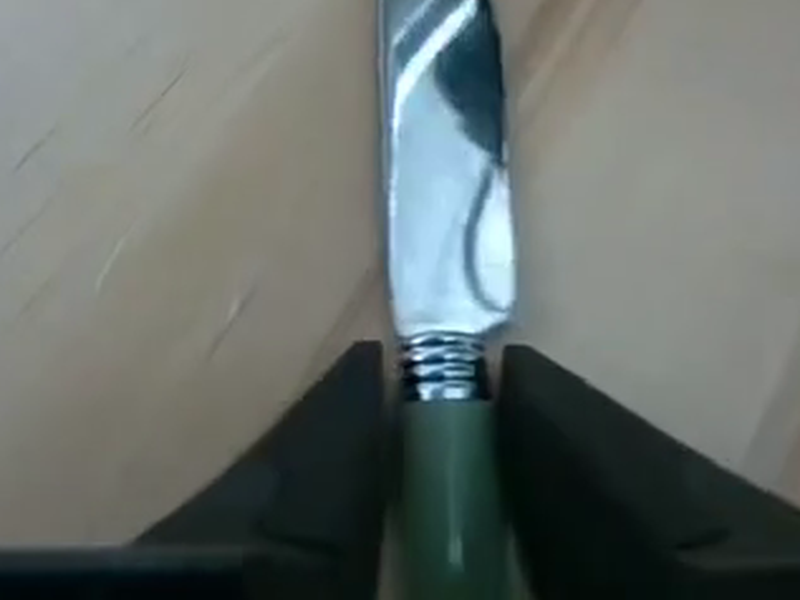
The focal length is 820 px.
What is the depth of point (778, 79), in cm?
11.3
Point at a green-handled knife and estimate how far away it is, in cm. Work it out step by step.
Pixel: (445, 318)
Endpoints: (384, 231), (512, 226)
Size in pixels = sqrt((512 - 384)**2 + (231 - 226)**2) = 128 px
Actual size ~ 1.5 cm
Depth = focal length * actual size / size in pixels = 820 * 1.5 / 128 = 9.6 cm
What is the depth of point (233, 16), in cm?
11.5
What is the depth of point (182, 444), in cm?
9.7
